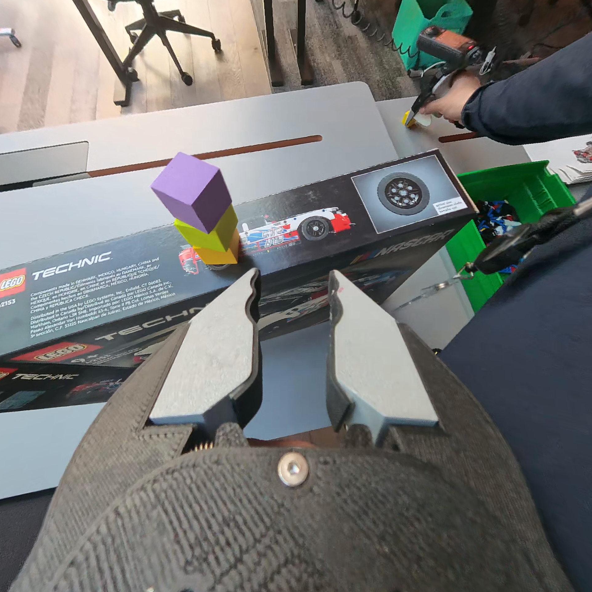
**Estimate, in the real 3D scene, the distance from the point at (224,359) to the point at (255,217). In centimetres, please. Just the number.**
15.0

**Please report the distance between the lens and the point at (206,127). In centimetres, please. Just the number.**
59.4

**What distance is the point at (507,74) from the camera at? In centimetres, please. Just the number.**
170.4

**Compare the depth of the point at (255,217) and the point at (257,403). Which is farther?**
point at (255,217)

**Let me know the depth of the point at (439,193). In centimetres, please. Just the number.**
20.6

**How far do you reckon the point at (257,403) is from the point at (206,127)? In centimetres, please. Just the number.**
70.7

